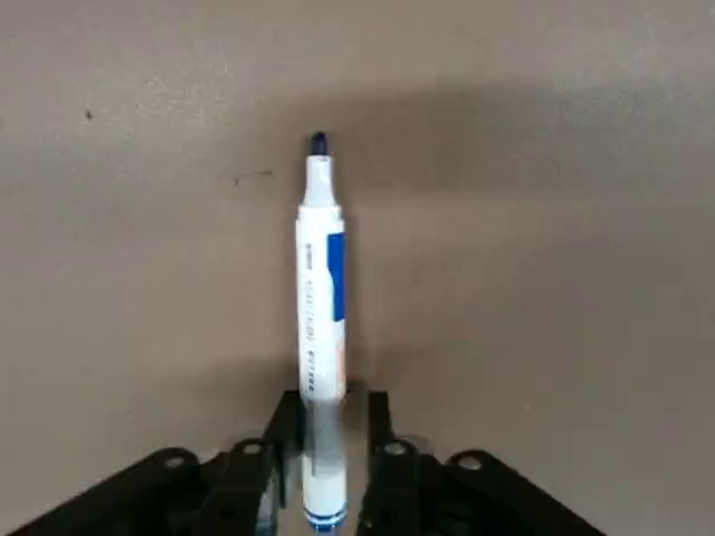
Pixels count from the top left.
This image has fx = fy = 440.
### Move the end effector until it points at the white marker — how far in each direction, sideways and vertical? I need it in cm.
0.3 cm left and 3.7 cm up to line up with the white marker.

